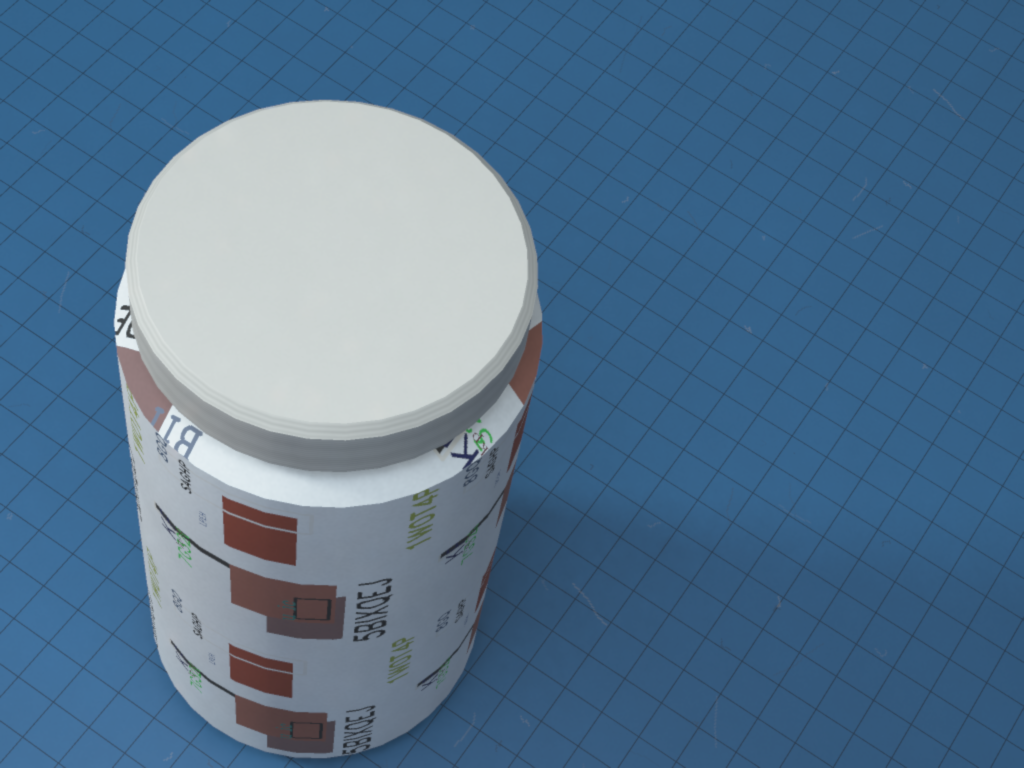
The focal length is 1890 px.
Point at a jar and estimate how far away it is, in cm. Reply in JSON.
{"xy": [324, 415], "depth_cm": 30.6}
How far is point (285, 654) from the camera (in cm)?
37.6
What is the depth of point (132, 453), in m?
0.357
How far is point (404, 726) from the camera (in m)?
0.428
